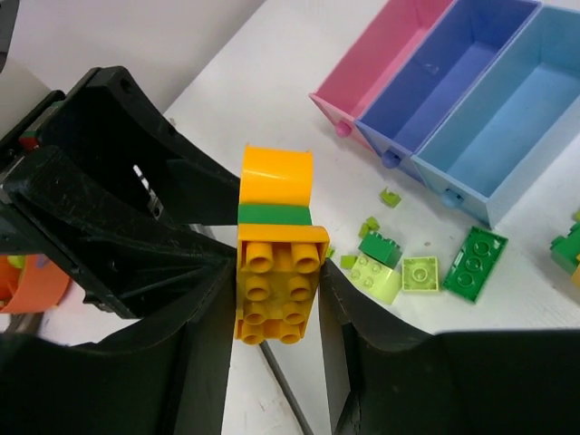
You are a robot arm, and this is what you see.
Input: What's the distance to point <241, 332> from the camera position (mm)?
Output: 154 millimeters
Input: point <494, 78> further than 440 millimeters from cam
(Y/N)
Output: N
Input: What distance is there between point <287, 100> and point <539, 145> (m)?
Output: 0.341 meters
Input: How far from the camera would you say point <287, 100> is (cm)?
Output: 52.2 centimeters
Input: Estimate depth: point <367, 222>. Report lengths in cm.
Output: 38.7 centimeters
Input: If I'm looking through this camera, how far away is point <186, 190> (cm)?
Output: 20.9 centimeters
